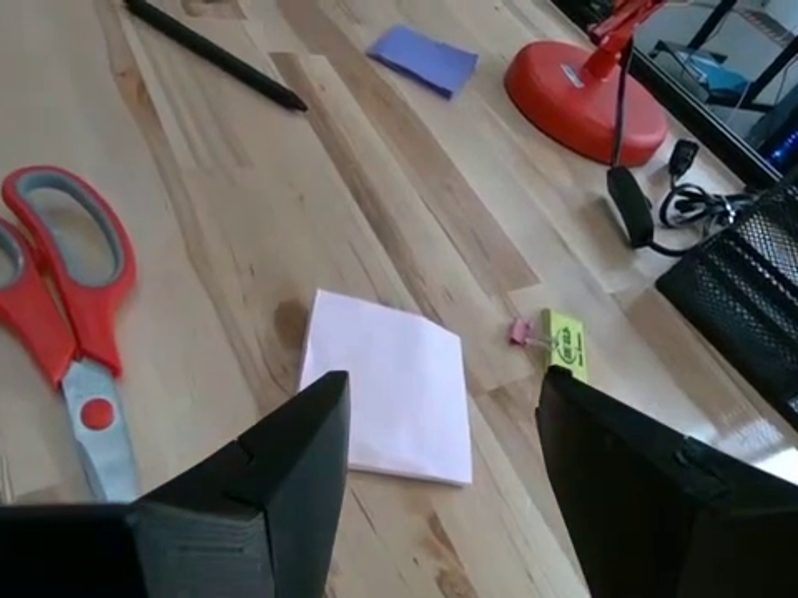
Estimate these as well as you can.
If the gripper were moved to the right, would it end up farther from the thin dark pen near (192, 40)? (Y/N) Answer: Y.
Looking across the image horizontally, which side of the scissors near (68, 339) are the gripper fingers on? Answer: Right.
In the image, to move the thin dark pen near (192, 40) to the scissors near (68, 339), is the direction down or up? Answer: Down.
